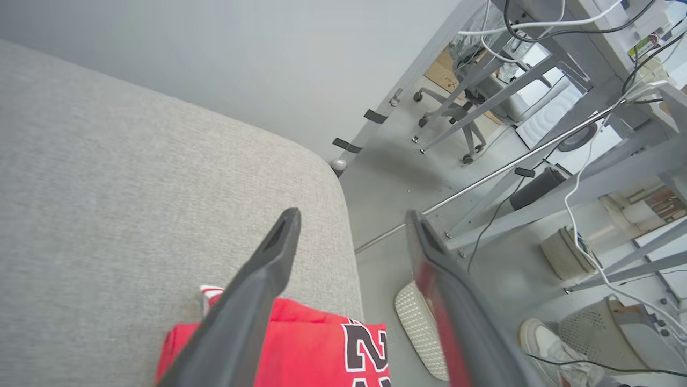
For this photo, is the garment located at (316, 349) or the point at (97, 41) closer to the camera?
The garment located at (316, 349).
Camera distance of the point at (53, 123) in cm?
22.3 centimetres, roughly.
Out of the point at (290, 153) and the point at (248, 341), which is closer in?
Going with the point at (248, 341).
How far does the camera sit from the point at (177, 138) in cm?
29.1 centimetres or so.
